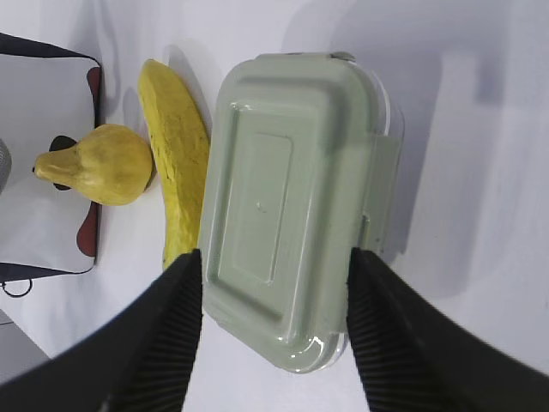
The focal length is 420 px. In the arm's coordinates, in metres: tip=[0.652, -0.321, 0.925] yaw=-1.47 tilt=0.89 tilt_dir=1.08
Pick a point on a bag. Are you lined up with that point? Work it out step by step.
Bag: at (50, 81)
Spot straight below the gripper: (442, 244)
Error right in the picture ~ -0.380 m
Error up in the picture ~ 0.142 m
Picture right, in the arm's axes = (cos(yaw), sin(yaw)) = (cos(-1.47), sin(-1.47)) = (0.101, -0.995)
Picture up, in the arm's axes = (-sin(yaw), cos(yaw)) = (0.995, 0.101)
Move = error right * picture right + error up * picture up = -0.380 * (0.101, -0.995) + 0.142 * (0.995, 0.101) = (0.103, 0.392) m
Target = tip + move = (0.652, -0.321) + (0.103, 0.392) = (0.755, 0.071) m
Length of the move = sqrt(0.103**2 + 0.392**2) = 0.405 m
Lined up (within 0.02 m)? 0.405 >= 0.02, so no
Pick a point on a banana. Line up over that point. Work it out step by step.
Banana: at (180, 143)
Spot straight below the gripper: (442, 244)
Error right in the picture ~ -0.185 m
Error up in the picture ~ 0.064 m
Picture right, in the arm's axes = (cos(yaw), sin(yaw)) = (cos(-1.47), sin(-1.47)) = (0.101, -0.995)
Picture up, in the arm's axes = (-sin(yaw), cos(yaw)) = (0.995, 0.101)
Move = error right * picture right + error up * picture up = -0.185 * (0.101, -0.995) + 0.064 * (0.995, 0.101) = (0.045, 0.191) m
Target = tip + move = (0.652, -0.321) + (0.045, 0.191) = (0.697, -0.130) m
Length of the move = sqrt(0.045**2 + 0.191**2) = 0.196 m
Lined up before moving (within 0.02 m)? 0.196 >= 0.02, so no
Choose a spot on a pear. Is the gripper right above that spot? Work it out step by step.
Pear: at (107, 166)
Spot straight below the gripper: (442, 244)
Error right in the picture ~ -0.264 m
Error up in the picture ~ 0.050 m
Picture right, in the arm's axes = (cos(yaw), sin(yaw)) = (cos(-1.47), sin(-1.47)) = (0.101, -0.995)
Picture up, in the arm's axes = (-sin(yaw), cos(yaw)) = (0.995, 0.101)
Move = error right * picture right + error up * picture up = -0.264 * (0.101, -0.995) + 0.050 * (0.995, 0.101) = (0.023, 0.268) m
Target = tip + move = (0.652, -0.321) + (0.023, 0.268) = (0.675, -0.053) m
Length of the move = sqrt(0.023**2 + 0.268**2) = 0.269 m
Lined up (within 0.02 m)? 0.269 >= 0.02, so no
